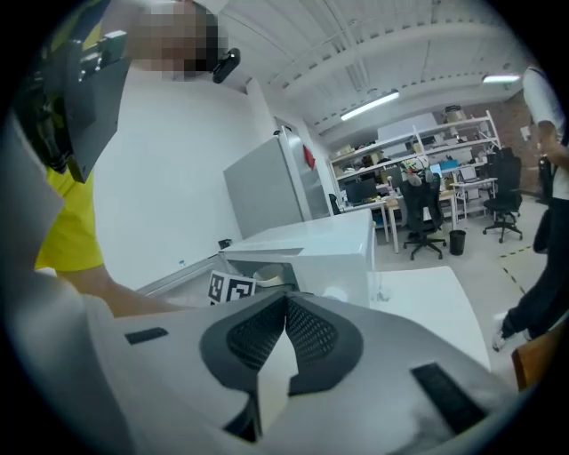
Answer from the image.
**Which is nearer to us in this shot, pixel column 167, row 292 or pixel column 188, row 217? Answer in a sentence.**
It looks like pixel column 167, row 292 is nearer.

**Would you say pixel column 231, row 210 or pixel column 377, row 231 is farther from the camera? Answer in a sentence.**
The farther one is pixel column 377, row 231.

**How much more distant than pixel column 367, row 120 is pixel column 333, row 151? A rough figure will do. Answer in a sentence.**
It's 1.2 meters farther away.

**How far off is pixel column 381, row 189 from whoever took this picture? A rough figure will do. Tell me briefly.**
Roughly 2.6 meters from the viewpoint.

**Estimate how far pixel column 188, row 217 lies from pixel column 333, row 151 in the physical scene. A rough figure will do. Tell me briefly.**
Somewhere around 4.2 meters.

